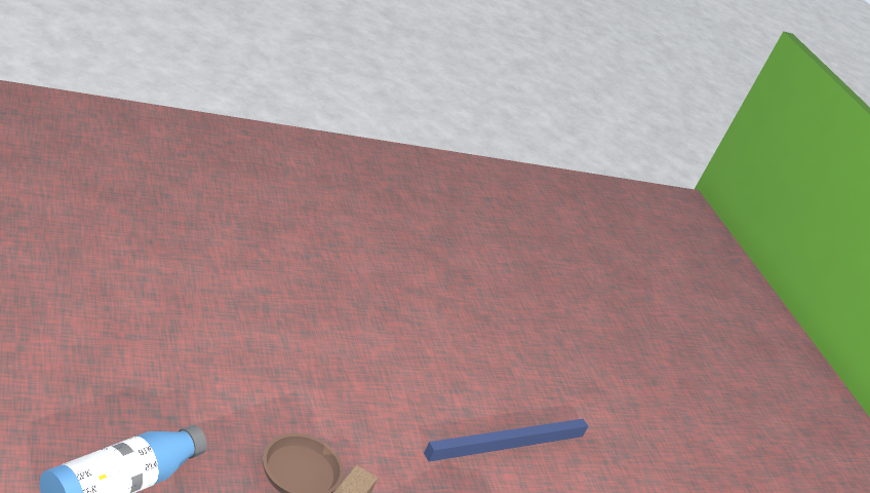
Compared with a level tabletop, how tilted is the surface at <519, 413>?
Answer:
0°
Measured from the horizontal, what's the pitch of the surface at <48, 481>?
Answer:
90°
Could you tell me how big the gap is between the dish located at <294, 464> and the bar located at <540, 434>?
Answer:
10.8 cm
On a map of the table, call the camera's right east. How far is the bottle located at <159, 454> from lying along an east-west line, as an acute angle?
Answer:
45°
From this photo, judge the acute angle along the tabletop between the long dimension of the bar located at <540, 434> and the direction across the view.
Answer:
28°
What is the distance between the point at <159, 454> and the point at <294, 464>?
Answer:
15.5 cm
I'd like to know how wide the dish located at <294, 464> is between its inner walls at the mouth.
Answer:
7.6 cm
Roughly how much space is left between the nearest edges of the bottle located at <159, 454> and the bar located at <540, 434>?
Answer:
24.8 cm
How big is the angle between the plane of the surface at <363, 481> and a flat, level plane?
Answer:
0°
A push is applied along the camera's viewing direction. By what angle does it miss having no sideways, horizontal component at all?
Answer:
58°
